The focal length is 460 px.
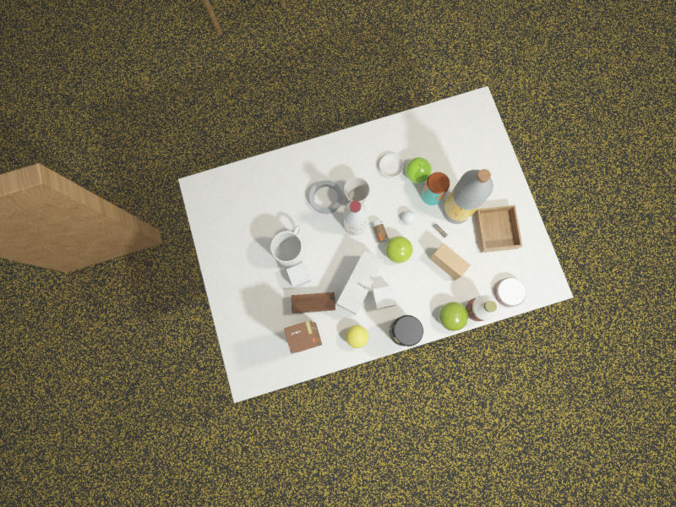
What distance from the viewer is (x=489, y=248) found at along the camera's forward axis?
1.382 meters

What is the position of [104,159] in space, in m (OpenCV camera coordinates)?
(-1.214, -0.490, 2.378)

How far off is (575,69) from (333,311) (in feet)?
6.438

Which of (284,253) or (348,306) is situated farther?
(284,253)

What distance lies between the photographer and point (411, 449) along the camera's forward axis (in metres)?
2.065

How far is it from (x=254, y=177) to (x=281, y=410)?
3.842 feet

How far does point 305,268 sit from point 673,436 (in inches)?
74.78

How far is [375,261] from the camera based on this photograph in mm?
1295

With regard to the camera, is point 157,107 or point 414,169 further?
point 157,107

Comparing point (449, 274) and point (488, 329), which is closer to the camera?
point (449, 274)

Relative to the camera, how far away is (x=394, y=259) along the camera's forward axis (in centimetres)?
133.4

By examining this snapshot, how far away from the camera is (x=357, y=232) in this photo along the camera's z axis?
1363 millimetres

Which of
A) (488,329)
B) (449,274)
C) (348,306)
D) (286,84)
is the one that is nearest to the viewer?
(348,306)

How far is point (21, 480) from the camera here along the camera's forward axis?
2.100 metres

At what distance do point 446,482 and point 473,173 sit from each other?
4.962ft

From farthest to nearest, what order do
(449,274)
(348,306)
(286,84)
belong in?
(286,84)
(449,274)
(348,306)

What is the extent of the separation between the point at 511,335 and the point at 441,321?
1.007m

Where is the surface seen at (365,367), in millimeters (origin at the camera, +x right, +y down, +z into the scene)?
(128, 531, 2138)

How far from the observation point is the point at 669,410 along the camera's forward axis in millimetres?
2057

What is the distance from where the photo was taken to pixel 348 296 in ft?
4.197

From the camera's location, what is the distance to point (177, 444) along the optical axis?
2105 mm

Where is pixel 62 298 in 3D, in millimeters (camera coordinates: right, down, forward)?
(-1353, 222, 2250)

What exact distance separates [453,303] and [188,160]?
64.99 inches
